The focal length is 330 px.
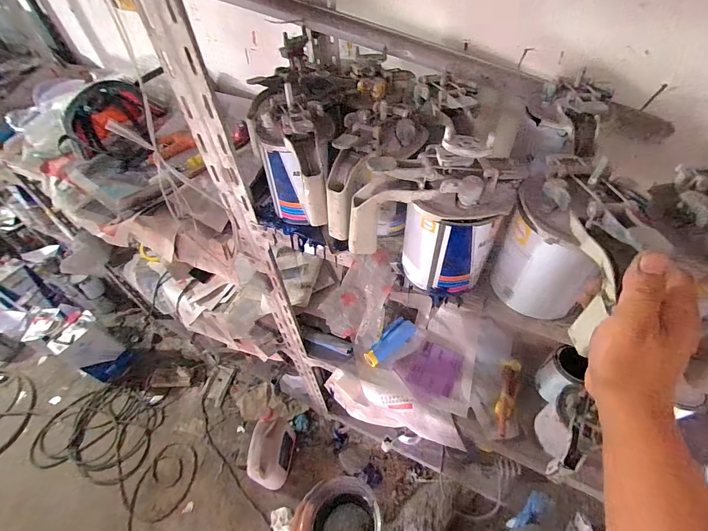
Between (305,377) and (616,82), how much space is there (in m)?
1.048

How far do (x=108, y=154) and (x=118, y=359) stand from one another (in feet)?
3.915

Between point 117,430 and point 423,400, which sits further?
point 117,430

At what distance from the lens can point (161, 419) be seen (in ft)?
4.784

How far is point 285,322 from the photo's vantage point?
2.785 feet

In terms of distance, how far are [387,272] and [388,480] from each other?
3.694 feet

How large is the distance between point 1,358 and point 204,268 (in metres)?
1.587

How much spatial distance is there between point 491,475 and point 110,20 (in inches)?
75.59

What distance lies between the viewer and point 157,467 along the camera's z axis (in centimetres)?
131.3

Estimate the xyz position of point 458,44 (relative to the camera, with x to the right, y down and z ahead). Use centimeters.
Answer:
(18.5, -39.1, 59.0)

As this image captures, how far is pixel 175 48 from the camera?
37.8cm

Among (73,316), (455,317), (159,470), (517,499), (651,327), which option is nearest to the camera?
(651,327)

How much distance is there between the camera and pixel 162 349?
162.8cm

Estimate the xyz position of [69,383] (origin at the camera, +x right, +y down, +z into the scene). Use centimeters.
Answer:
(-127.9, 53.2, 149.8)

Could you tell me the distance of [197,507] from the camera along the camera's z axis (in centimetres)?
124.1

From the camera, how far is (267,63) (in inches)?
32.04

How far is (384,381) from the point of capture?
0.871m

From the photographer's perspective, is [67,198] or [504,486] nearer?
[67,198]

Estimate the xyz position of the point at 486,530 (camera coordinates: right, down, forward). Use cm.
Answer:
(44.1, 88.2, 110.7)

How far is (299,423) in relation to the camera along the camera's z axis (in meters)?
1.404

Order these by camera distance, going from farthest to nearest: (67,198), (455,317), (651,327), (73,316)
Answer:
(73,316) > (455,317) > (67,198) > (651,327)

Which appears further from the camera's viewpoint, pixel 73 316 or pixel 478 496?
pixel 73 316

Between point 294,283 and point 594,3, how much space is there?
0.826 m
